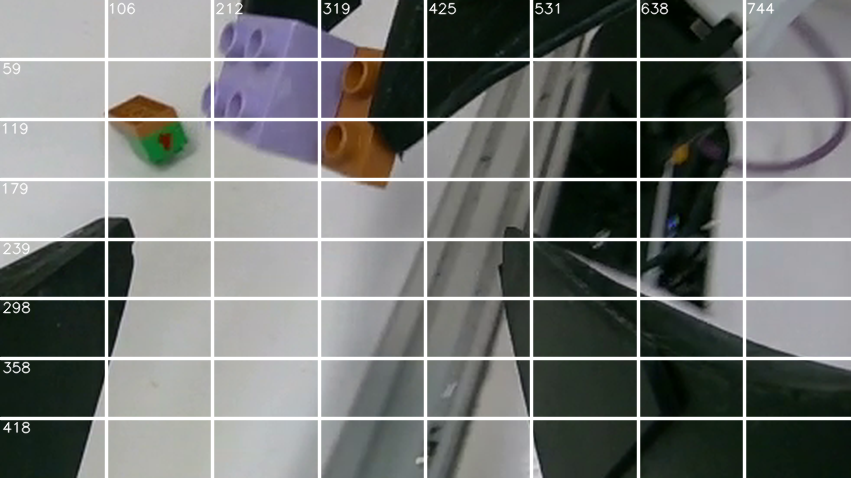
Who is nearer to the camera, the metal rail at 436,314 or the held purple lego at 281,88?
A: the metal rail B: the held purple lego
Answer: B: the held purple lego
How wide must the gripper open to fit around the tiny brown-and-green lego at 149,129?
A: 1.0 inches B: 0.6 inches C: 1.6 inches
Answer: C: 1.6 inches
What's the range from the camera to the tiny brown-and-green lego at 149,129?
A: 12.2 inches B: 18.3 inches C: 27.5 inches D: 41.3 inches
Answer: B: 18.3 inches
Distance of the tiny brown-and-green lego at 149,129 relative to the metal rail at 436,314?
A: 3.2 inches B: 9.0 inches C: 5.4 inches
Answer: B: 9.0 inches
